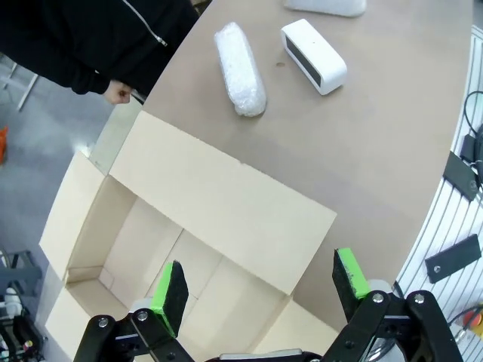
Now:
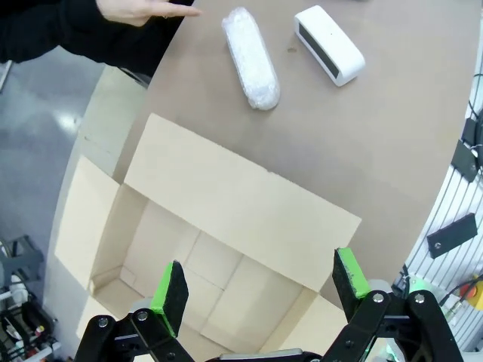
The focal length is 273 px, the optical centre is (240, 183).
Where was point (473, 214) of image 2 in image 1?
[476, 235]
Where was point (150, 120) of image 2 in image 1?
[140, 115]
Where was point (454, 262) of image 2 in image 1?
[457, 288]
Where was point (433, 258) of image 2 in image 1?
[433, 283]
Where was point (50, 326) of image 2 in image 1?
[39, 343]
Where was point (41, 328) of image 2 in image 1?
[30, 343]
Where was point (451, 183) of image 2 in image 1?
[451, 202]
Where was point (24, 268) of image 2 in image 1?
[21, 282]
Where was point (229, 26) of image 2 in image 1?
[219, 39]
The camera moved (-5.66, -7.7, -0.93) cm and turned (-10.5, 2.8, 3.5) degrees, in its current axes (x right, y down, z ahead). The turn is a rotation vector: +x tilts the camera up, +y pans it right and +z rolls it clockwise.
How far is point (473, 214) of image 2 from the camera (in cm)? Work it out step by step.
In image 1: (476, 235)
Lens distortion: too large to triangulate
Estimated depth ~ 49.0 cm
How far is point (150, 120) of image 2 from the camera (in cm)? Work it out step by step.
In image 1: (140, 115)
Lens distortion: too large to triangulate
Estimated depth ~ 39.4 cm
